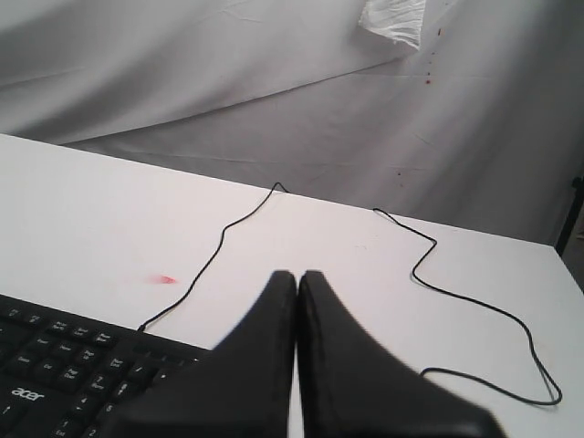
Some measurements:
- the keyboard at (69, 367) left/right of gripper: left
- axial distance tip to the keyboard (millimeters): 163
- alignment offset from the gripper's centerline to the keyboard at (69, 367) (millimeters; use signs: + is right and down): (-158, 152)
